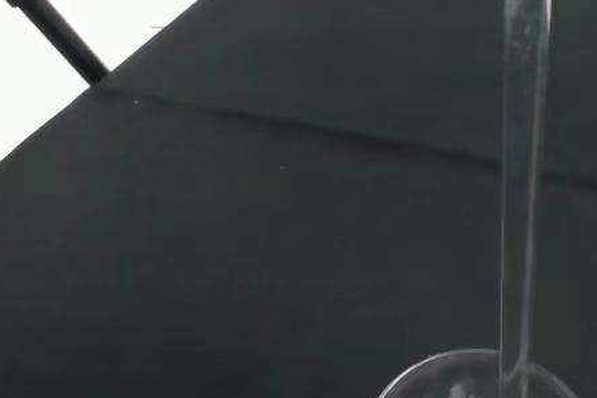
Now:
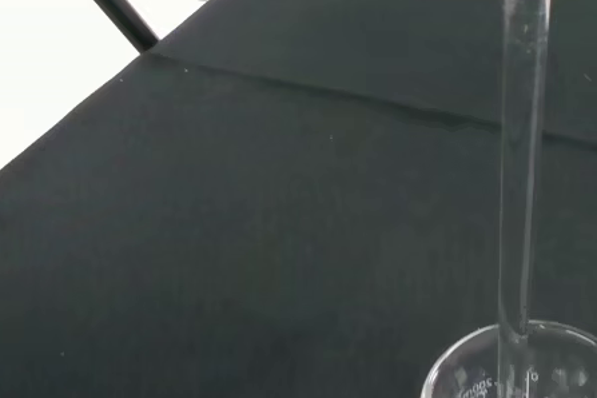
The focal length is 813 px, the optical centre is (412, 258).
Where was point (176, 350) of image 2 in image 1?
[126, 385]
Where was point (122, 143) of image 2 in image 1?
[71, 176]
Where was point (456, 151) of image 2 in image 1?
[406, 180]
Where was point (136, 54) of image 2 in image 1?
[86, 87]
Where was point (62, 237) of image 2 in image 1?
[9, 272]
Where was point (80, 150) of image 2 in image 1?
[28, 184]
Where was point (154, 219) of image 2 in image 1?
[103, 253]
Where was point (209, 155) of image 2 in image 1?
[159, 187]
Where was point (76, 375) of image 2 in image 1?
out of view
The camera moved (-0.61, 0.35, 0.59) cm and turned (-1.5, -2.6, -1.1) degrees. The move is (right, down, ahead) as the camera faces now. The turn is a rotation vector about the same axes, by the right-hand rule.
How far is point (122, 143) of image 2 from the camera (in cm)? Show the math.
In image 1: (71, 176)
Lens distortion: small
Corrected for the turn = (71, 176) rotated by (1.5, 2.6, 1.1) degrees = (114, 150)
Parallax in x = 114 - 122 = -8 px, too small to triangulate
Depth ≈ 51.0 cm
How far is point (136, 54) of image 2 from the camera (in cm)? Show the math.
In image 1: (86, 87)
Lens distortion: small
Corrected for the turn = (86, 87) rotated by (1.5, 2.6, 1.1) degrees = (130, 62)
Parallax in y = 62 - 54 = 8 px, too small to triangulate
Depth ≈ 59.7 cm
